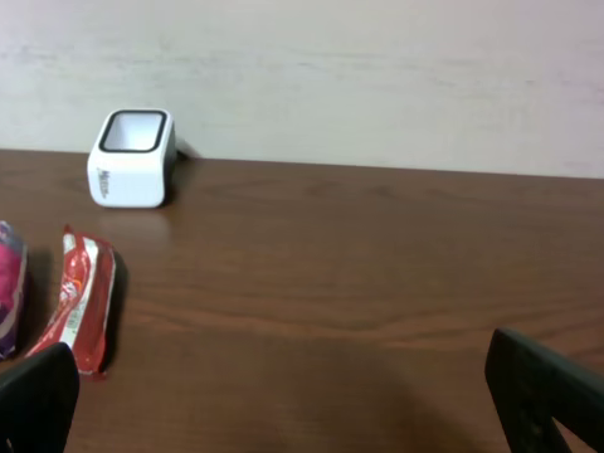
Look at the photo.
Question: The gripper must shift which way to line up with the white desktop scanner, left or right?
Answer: Left

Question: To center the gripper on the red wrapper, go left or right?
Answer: Left

